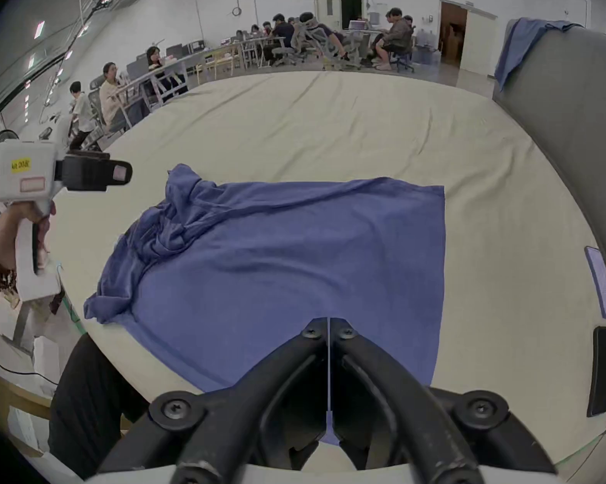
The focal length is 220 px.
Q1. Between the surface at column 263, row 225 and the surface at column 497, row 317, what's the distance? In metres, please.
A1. 0.361

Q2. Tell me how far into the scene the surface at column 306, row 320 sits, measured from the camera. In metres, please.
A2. 0.245

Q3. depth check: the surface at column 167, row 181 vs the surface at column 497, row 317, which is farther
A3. surface at column 167, row 181

